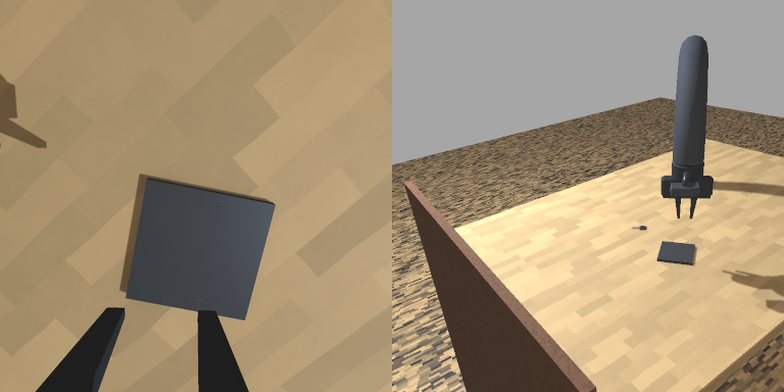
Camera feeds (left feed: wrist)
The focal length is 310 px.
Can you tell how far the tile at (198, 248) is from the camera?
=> 225 millimetres
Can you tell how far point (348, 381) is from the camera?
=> 258 millimetres
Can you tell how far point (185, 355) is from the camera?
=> 251 millimetres
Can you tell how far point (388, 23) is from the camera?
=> 205 millimetres
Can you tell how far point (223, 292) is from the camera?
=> 232 millimetres
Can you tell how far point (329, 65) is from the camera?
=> 209 millimetres
